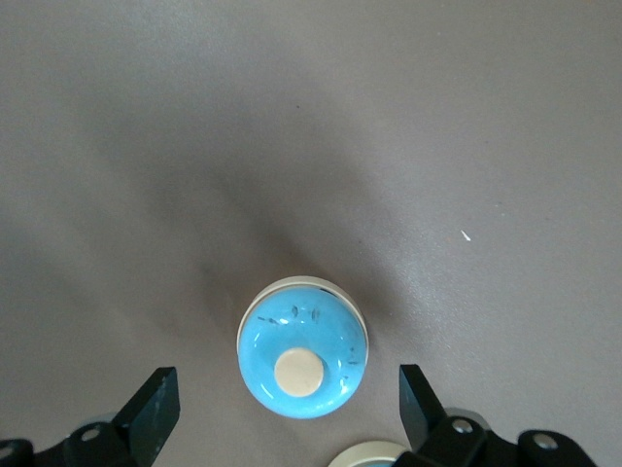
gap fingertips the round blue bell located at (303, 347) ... 1.9 cm
